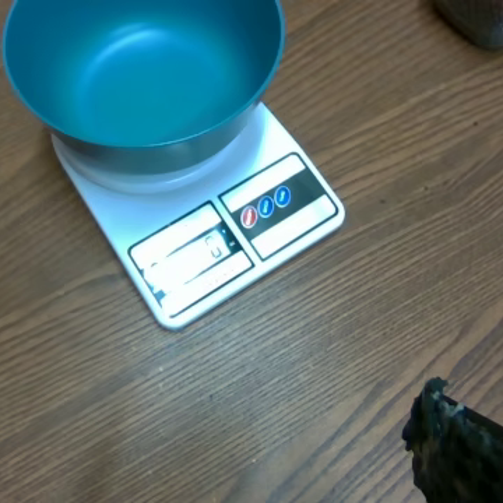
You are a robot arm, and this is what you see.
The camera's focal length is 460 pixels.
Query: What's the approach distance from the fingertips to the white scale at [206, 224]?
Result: About 217 millimeters, forward only.
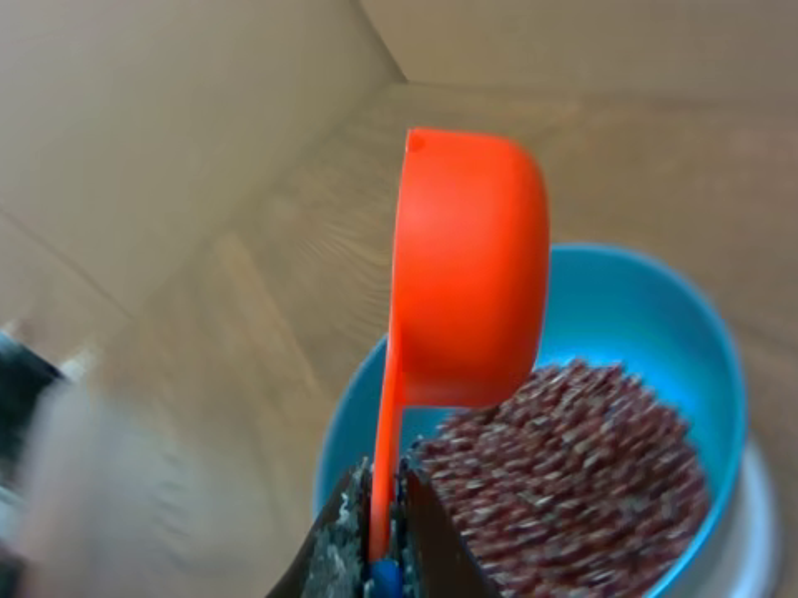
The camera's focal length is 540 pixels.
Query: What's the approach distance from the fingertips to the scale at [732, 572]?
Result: About 59 millimeters, forward only.
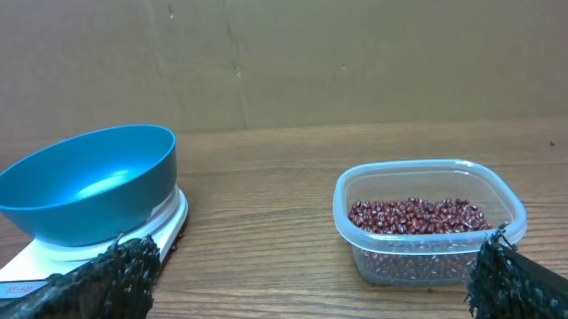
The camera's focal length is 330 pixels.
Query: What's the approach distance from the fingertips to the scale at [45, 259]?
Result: About 169 millimeters, forward only.
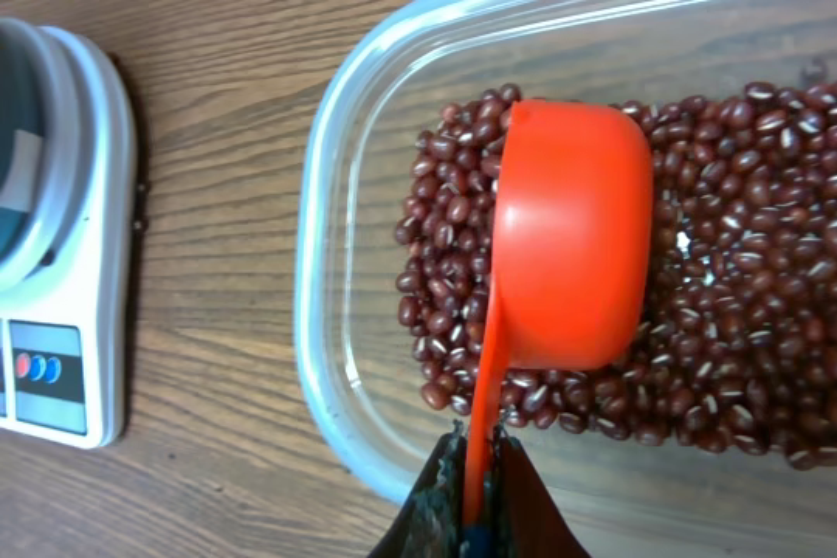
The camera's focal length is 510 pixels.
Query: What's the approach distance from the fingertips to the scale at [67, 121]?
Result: About 171 millimeters, forward only.
